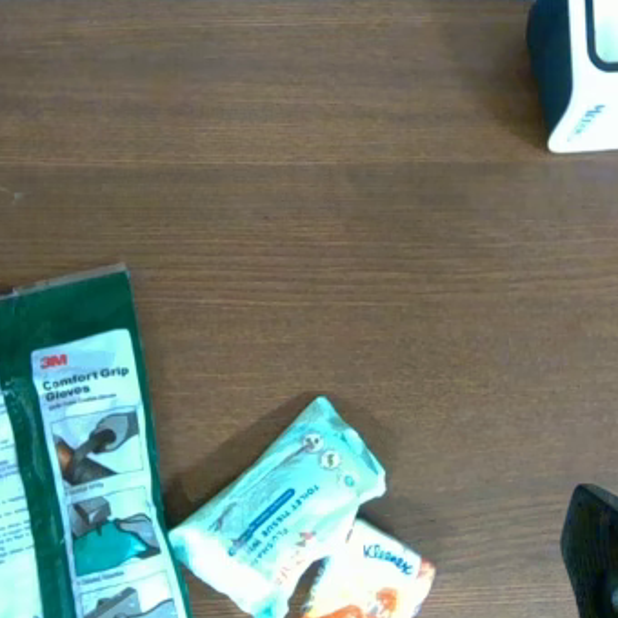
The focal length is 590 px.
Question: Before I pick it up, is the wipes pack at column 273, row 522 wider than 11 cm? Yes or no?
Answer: no

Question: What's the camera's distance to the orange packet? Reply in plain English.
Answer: I'd estimate 32.6 cm.

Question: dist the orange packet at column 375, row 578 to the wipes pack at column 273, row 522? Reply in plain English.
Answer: My estimate is 6.6 cm.

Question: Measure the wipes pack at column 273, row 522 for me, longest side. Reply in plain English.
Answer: Looks like 11.4 cm.

